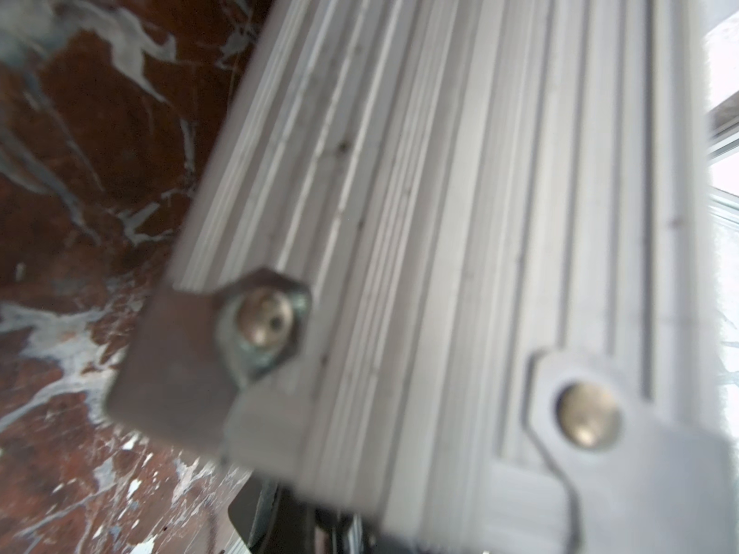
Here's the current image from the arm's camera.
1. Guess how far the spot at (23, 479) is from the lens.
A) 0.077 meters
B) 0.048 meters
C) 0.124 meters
A) 0.077 meters
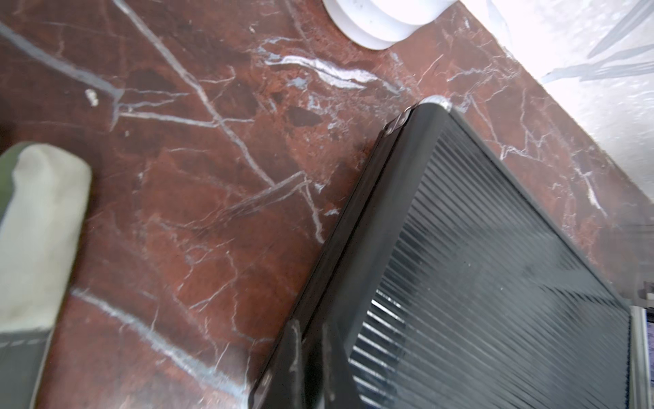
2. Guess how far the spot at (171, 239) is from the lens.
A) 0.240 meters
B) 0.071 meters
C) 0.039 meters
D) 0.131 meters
D) 0.131 meters
